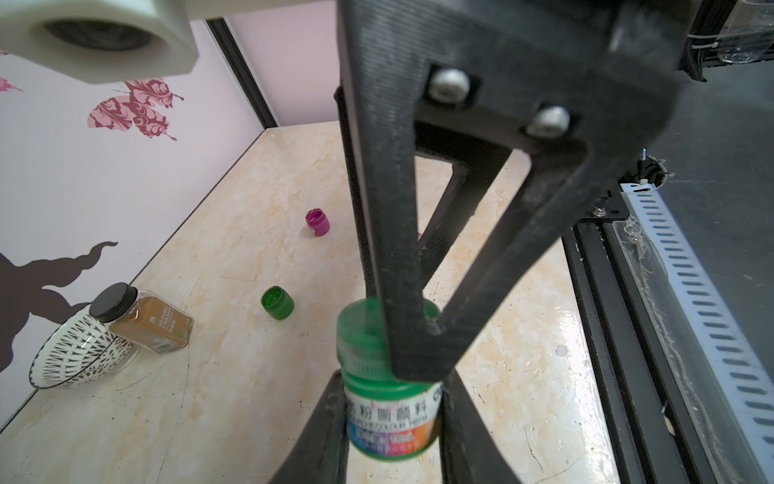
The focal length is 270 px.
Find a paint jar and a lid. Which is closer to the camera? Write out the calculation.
Paint jar: at (278, 305), depth ≈ 35.4 cm
Lid: at (114, 301), depth ≈ 31.2 cm
Depths: 31.2 < 35.4
Closer to the camera: lid
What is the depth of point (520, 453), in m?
0.24
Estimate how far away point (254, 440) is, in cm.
28.5
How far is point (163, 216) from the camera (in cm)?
57.6
